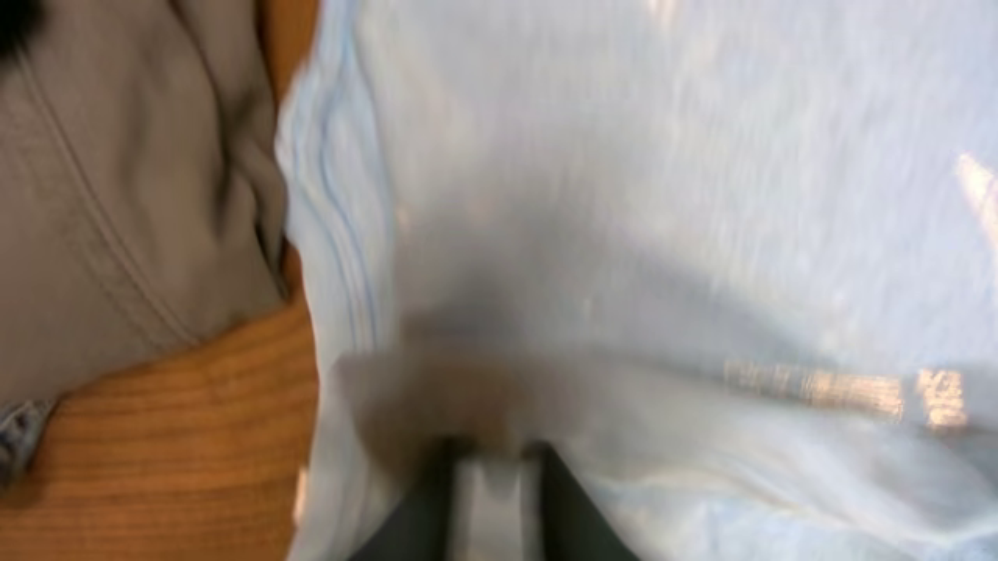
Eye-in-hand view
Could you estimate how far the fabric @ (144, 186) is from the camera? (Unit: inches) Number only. 4.9
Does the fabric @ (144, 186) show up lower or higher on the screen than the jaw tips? higher
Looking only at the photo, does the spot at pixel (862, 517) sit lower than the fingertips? yes
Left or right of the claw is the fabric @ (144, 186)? left
